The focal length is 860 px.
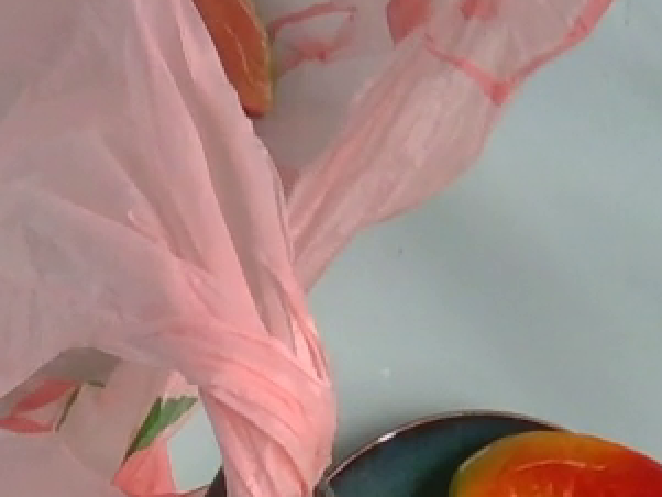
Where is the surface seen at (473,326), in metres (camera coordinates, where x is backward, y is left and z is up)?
(-0.406, -0.067, -0.037)

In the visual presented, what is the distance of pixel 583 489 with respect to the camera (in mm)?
321

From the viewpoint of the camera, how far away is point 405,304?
1.306ft

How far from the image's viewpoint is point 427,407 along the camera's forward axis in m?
0.382

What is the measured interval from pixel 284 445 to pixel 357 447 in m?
0.264

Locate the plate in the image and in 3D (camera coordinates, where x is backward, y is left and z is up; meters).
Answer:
[412, 467], at (-0.347, -0.034, -0.090)

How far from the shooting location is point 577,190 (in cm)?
45.6

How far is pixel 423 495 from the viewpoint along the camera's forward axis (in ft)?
1.134

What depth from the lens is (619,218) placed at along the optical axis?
459mm

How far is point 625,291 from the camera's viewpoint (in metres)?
0.443

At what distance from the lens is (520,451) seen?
33.1 centimetres

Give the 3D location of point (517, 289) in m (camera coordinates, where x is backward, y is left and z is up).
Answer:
(-0.422, -0.090, -0.020)
